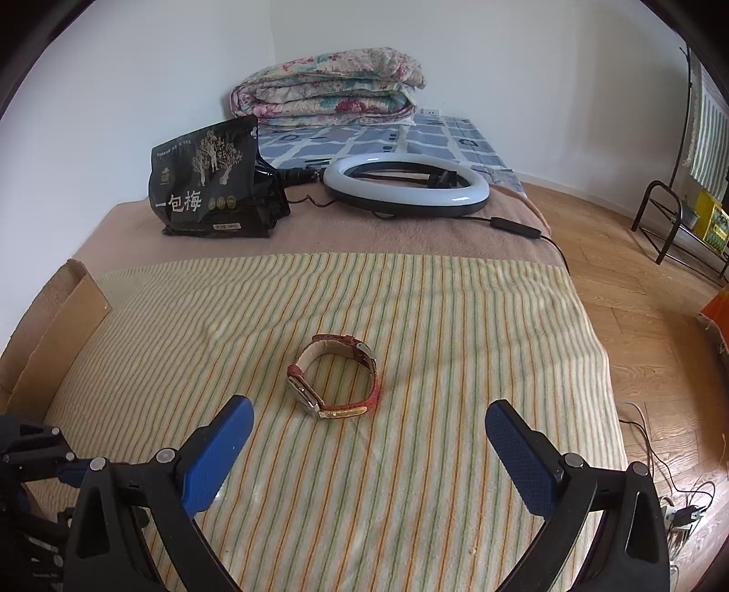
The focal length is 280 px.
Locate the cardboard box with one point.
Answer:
(54, 327)

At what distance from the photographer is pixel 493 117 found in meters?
1.050

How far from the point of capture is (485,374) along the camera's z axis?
180mm

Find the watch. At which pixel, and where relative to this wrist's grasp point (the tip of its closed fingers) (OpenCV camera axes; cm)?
(335,381), offset (-2.2, 0.8, 5.7)

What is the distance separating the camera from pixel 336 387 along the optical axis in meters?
0.183

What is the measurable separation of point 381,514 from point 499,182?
0.546 metres

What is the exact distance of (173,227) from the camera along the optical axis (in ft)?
1.139

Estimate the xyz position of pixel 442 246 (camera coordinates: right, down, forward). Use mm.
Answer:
(82, -75, 288)

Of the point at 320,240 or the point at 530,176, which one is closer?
the point at 320,240

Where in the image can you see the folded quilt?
[328, 87]

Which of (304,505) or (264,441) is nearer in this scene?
(304,505)

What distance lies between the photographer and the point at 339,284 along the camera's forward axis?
0.246 meters

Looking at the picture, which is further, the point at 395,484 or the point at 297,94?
the point at 297,94

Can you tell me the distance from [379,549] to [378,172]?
499mm

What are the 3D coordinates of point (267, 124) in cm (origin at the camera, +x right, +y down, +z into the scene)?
(-38.8, -75.2, 86.2)

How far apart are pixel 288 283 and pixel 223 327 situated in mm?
72

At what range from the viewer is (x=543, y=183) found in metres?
1.241

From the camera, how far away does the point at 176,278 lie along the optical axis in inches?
10.71

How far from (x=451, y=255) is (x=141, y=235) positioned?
51.8 cm

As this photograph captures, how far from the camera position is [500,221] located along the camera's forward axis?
1.011ft
